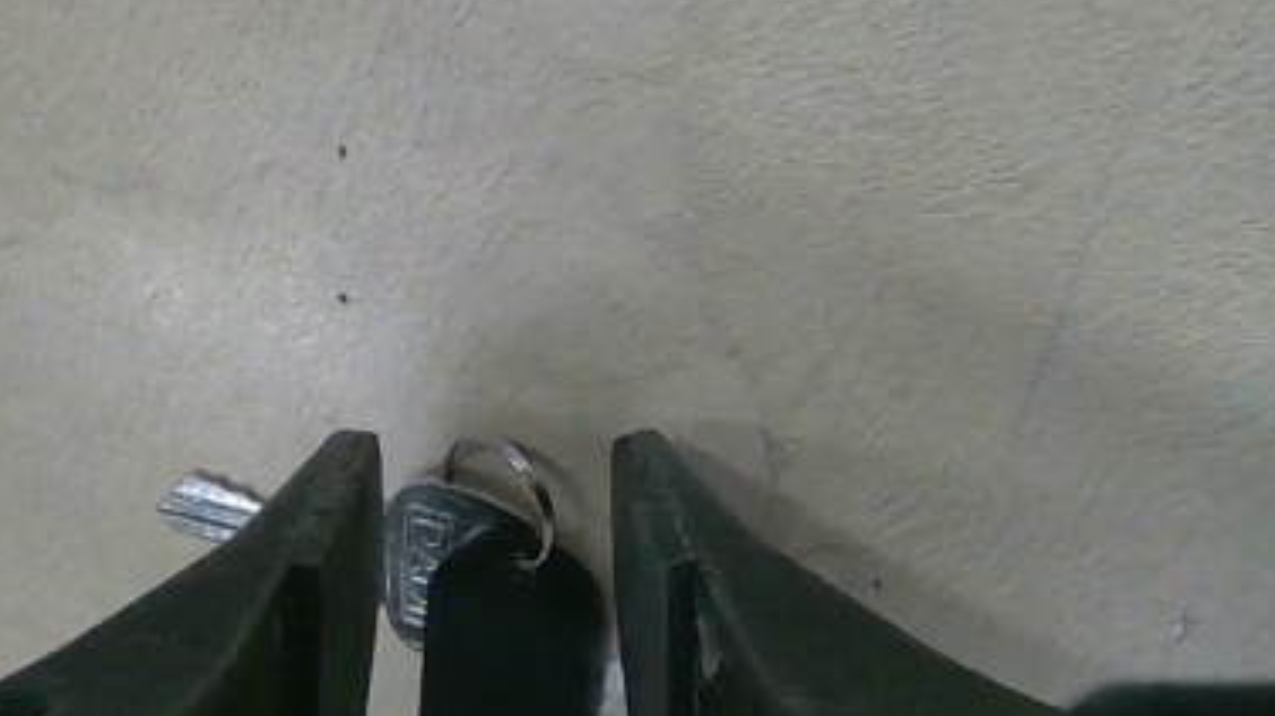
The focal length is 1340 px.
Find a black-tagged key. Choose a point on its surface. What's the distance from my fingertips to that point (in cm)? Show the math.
Where the fingertips would meet: at (493, 458), depth ≈ 15.0 cm
Black-tagged key: at (517, 622), depth ≈ 16.1 cm
Ahead = object depth − fingertip depth = 16.1 − 15.0 = 1.1 cm
Right of the fingertips ≈ 0.3 cm
Down from the fingertips ≈ 2.1 cm
Distance = √(ahead² + right² + down²) = √(1.1² + 0.3² + 2.1²) = 2.4 cm
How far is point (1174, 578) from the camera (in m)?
0.139
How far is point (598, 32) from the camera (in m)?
0.144
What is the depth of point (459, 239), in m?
0.155
